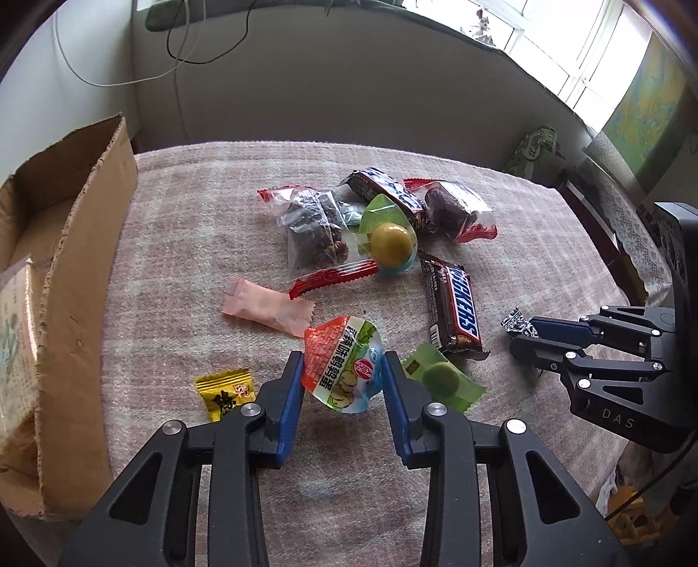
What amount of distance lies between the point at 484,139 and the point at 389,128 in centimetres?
33.0

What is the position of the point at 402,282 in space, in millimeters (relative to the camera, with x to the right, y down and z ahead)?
(38, -5, 172)

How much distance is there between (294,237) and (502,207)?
0.247m

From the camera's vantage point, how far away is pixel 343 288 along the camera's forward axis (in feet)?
0.522

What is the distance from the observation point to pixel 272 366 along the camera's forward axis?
127 millimetres

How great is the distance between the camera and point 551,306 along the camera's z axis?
0.199 metres

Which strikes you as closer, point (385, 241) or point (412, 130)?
point (385, 241)

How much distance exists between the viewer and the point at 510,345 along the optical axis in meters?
0.156

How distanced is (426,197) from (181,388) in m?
0.218

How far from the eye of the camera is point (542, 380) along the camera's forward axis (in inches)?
6.02

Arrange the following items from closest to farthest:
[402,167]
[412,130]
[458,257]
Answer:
[458,257], [402,167], [412,130]

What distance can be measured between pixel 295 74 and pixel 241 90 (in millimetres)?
121

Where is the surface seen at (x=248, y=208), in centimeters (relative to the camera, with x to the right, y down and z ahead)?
(-6.8, -5.8, 17.6)

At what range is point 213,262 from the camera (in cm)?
14.8

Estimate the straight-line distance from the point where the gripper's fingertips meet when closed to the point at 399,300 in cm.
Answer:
5.6

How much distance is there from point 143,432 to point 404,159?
31.0 cm

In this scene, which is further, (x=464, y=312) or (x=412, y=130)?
(x=412, y=130)

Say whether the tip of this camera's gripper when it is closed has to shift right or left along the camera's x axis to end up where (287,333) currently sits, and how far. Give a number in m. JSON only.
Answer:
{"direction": "left", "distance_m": 0.030}

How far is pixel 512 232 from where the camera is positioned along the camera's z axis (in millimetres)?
239

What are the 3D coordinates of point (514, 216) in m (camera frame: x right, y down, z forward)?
(0.197, -0.085, 0.257)

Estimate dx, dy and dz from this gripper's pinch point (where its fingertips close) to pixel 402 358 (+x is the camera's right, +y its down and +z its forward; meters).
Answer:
(0.033, 0.004, 0.014)

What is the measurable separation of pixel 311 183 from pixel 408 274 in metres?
0.105

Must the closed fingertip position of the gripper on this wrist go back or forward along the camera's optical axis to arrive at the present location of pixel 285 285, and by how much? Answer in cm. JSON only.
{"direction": "forward", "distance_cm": 2.1}

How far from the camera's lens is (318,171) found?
0.212 m

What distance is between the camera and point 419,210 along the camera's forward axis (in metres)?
0.185

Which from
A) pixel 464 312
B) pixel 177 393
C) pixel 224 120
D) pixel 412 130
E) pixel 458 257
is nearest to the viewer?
pixel 177 393

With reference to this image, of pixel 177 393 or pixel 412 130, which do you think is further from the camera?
pixel 412 130
